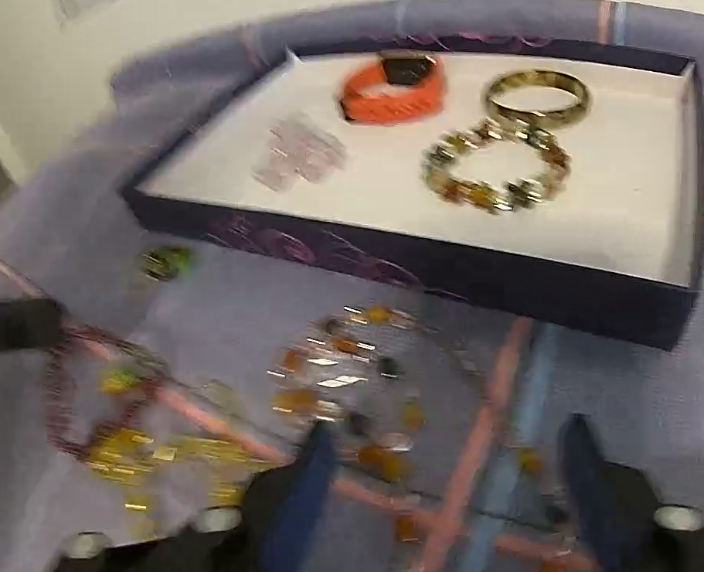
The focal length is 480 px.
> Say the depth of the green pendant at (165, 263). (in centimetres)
23.2 cm
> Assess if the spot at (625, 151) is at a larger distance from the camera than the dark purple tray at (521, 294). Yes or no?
yes
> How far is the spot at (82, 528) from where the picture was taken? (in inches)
5.9 in
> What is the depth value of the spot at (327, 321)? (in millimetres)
182 mm
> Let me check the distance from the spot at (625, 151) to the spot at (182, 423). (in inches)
9.2 in
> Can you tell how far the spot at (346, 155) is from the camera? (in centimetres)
25.9 cm
